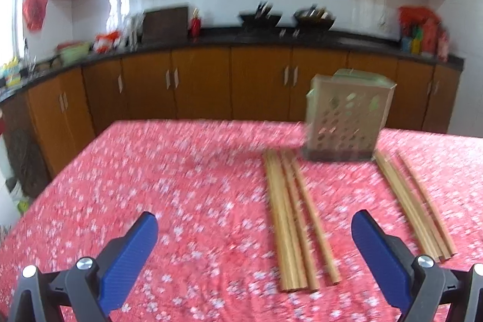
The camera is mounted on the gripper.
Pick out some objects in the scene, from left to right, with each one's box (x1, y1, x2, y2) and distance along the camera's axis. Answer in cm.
1. wooden cabinet: [82, 60, 128, 135]; 136.8 cm
2. wooden cabinet: [122, 51, 176, 119]; 138.2 cm
3. wooden cabinet: [171, 47, 232, 119]; 139.3 cm
4. wooden cabinet: [231, 47, 291, 121]; 140.7 cm
5. wooden chopstick: [282, 153, 319, 292]; 18.1 cm
6. wooden chopstick: [285, 151, 341, 284]; 18.9 cm
7. wooden cabinet: [289, 48, 348, 121]; 137.1 cm
8. wooden chopstick: [374, 150, 439, 259]; 20.0 cm
9. wooden cabinet: [386, 60, 434, 130]; 149.7 cm
10. wooden chopstick: [397, 152, 457, 258]; 20.5 cm
11. wooden cabinet: [423, 65, 461, 133]; 136.9 cm

